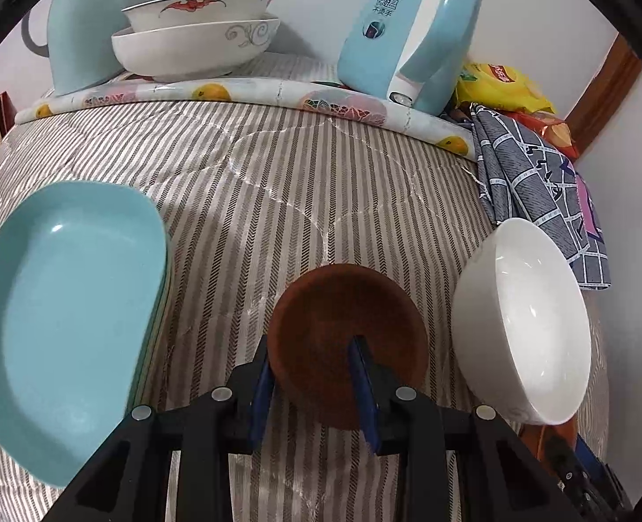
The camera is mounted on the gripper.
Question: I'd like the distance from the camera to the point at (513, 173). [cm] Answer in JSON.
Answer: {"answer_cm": 19.2}

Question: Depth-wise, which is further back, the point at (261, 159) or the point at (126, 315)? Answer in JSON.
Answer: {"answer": "point at (261, 159)"}

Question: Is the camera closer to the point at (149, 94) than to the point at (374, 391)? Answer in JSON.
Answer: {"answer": false}

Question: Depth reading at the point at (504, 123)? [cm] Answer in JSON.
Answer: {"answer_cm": 20.1}

